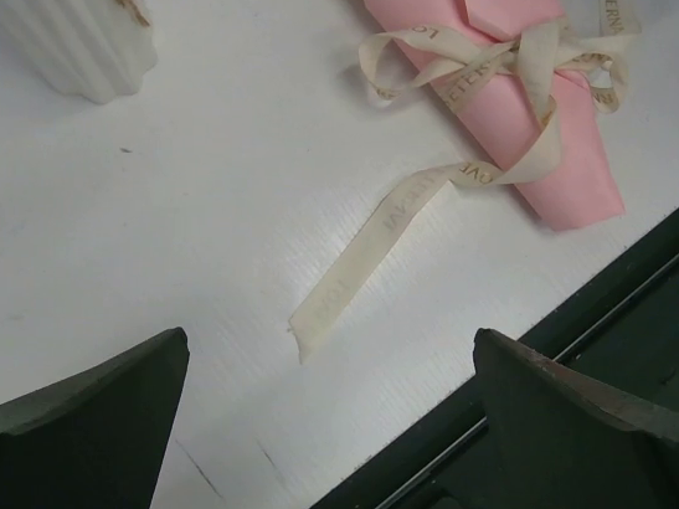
Operator: How far is the cream ribbon at (548, 47) laterally from where the fingertips are?
Robot: 138 mm to the right
Operator: How far should I advance the hand so its fingertips are level with the cream ribbon at (548, 47)?
Robot: 230 mm
